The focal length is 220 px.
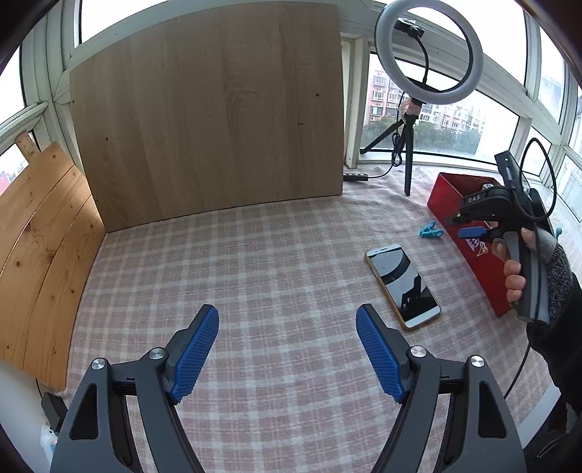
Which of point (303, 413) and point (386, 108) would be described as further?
point (386, 108)

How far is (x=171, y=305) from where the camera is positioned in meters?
0.292

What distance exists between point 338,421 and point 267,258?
0.841 feet

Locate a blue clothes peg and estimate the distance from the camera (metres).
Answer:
[430,230], 0.363 metres

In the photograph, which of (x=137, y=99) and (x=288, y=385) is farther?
(x=137, y=99)

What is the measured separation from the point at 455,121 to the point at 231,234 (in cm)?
77.8

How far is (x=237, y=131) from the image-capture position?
0.350 m

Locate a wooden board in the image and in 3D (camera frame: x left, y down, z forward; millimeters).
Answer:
[207,108], at (138, -237, 314)

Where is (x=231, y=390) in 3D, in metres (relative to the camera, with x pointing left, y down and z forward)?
(0.066, 0.169, 0.216)

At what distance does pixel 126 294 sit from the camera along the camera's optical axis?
0.987 ft

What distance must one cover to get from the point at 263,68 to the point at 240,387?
1.547ft

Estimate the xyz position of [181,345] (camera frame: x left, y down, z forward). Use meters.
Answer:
(0.043, 0.040, 0.076)

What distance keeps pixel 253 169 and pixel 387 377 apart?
1.292 ft

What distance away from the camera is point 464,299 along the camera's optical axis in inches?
10.84

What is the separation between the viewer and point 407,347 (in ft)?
0.242

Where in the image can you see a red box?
(483, 270)

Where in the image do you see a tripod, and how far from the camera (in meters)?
(409, 145), 0.413 meters

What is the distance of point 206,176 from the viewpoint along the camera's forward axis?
0.388 meters

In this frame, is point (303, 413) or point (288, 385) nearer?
point (303, 413)

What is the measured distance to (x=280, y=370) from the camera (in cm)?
23.5

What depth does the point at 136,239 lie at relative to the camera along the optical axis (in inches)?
15.21

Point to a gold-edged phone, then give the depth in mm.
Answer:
[402,286], 295 mm
